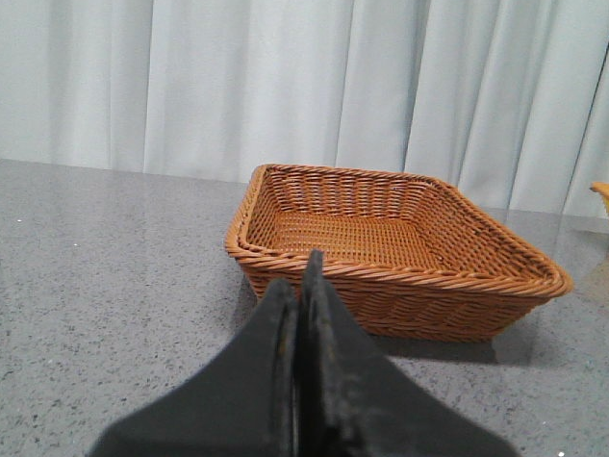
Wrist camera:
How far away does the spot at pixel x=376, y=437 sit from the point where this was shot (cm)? About 5.8 cm.
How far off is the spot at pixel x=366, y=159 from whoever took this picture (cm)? About 77.8 cm.
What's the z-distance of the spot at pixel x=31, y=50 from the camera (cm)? About 72.0 cm.
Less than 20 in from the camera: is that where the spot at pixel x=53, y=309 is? Yes.
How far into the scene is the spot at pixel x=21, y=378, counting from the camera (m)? About 0.274 m.
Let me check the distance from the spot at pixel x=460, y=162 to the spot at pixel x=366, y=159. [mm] About 158 mm.
